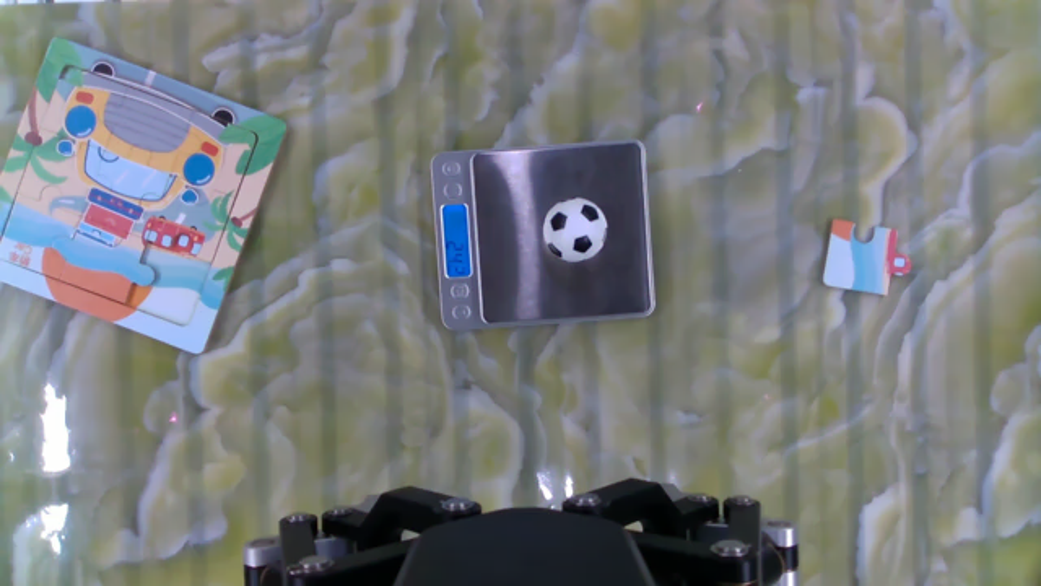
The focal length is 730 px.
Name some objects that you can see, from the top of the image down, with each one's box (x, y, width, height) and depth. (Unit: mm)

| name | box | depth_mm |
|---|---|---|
| colorful jigsaw puzzle board | [0, 39, 286, 314] | 445 |
| silver digital scale | [431, 142, 225, 188] | 442 |
| small soccer ball | [543, 199, 64, 63] | 404 |
| loose jigsaw puzzle piece | [823, 220, 88, 76] | 458 |

